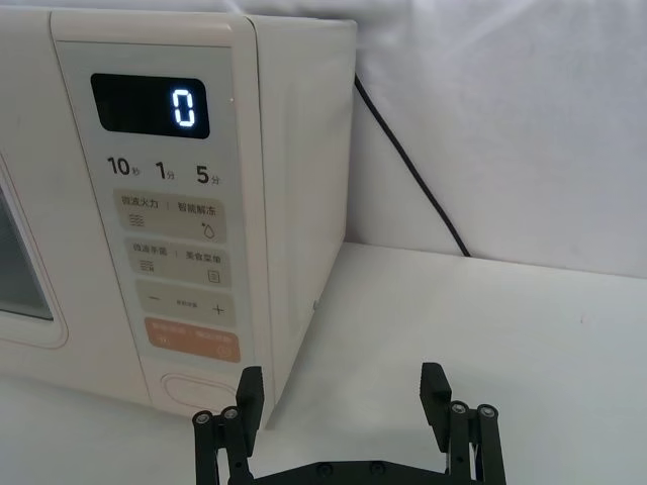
The camera is separated from the spot at (550, 336) by 37.3 cm.
Between the spot at (405, 211) and the spot at (259, 467), the more distant from the lens is the spot at (405, 211).
Measured from the camera, the spot at (186, 164) is 17.6 cm away.
Relative to the camera, the spot at (43, 174) sits at a depth of 19.7 cm.
